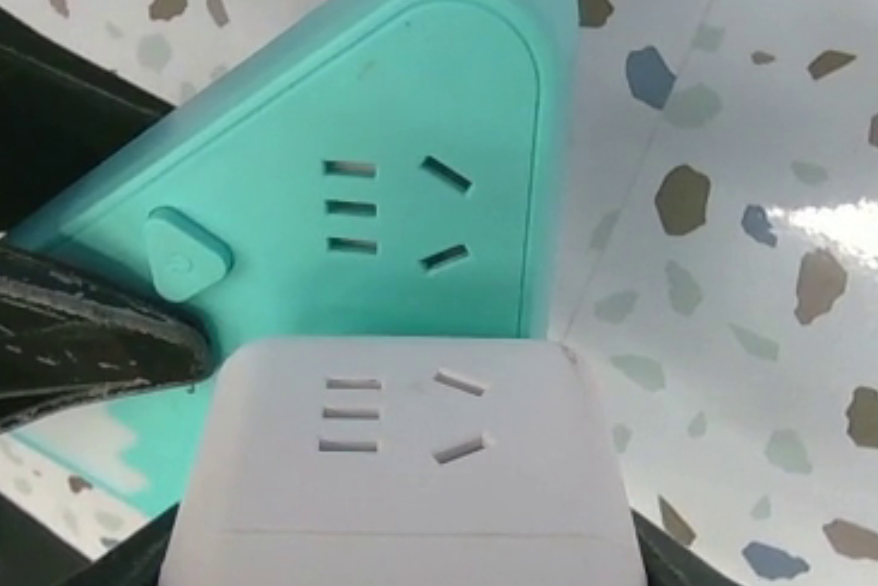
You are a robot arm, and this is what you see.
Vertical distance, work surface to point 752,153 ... 0 centimeters
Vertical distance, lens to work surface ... 25 centimeters
